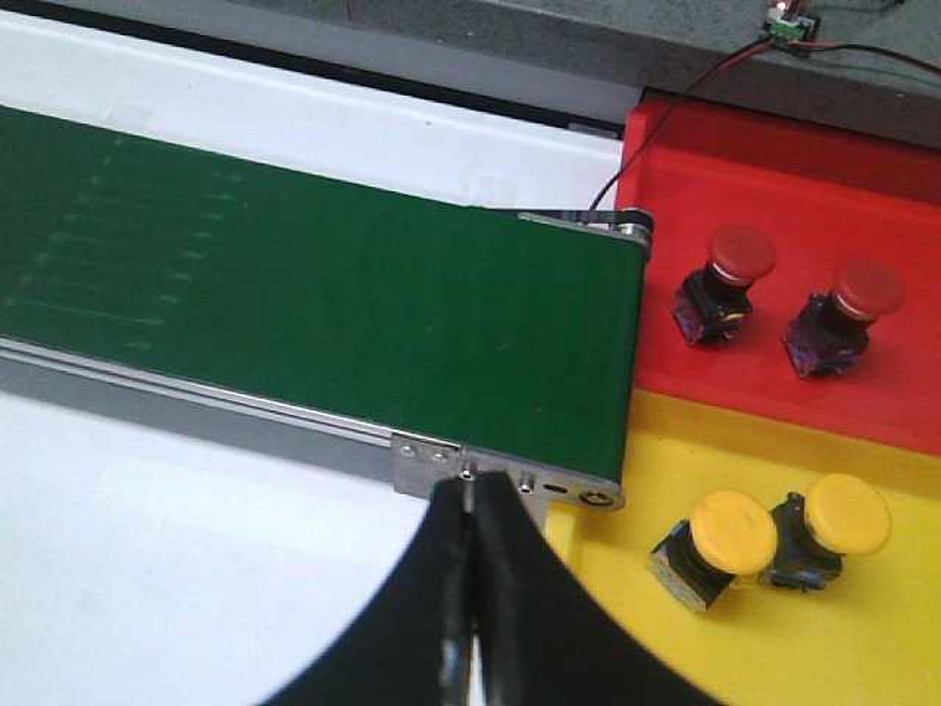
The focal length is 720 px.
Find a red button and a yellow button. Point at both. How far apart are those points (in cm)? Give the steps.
Red button: at (743, 250), depth ≈ 40.9 cm
Yellow button: at (847, 515), depth ≈ 32.7 cm
Offset in the image plane ≈ 12.9 cm
Depth offset = 40.9 - 32.7 = 8.2 cm
Distance = √(offset in the image plane² + depth offset²) = √(12.9² + 8.2²) = 15.3 cm
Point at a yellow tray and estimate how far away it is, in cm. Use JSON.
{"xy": [857, 643], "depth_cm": 37.0}
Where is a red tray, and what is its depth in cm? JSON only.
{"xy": [838, 194], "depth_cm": 54.5}
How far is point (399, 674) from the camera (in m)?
0.064
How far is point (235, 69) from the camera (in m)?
0.580
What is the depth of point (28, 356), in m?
0.362
